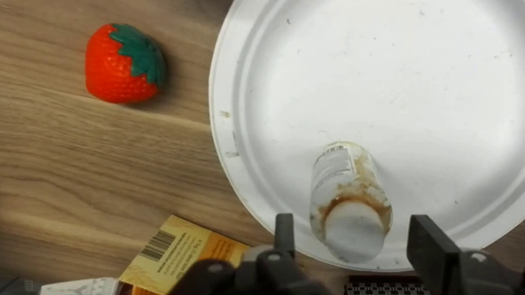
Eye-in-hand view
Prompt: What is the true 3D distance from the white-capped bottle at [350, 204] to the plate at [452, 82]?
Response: Approx. 11 cm

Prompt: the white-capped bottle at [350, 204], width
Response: Approx. 4 cm

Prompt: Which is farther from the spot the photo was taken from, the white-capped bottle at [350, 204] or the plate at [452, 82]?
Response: The plate

